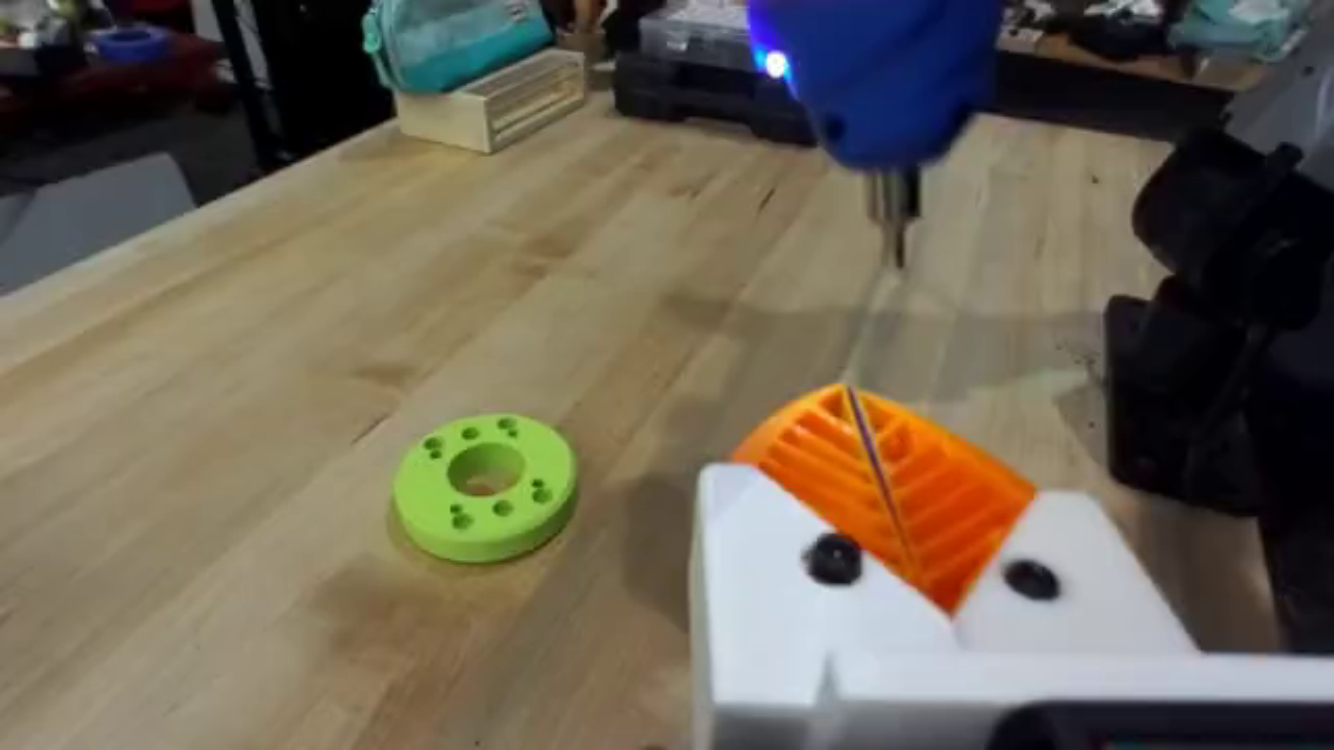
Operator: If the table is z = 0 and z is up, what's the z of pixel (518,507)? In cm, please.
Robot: Its height is 2.1cm.
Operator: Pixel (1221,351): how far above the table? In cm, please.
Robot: It's 5.4cm up.
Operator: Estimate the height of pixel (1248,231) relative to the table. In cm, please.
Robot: Its height is 13.9cm.
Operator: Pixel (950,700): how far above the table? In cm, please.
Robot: It's 22.5cm up.
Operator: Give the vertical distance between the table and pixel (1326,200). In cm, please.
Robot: It's 15.5cm up.
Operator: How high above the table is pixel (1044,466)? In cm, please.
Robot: Its height is 0.0cm.
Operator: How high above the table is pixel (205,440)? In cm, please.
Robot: It's 0.0cm up.
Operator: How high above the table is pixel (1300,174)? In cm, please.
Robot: Its height is 16.5cm.
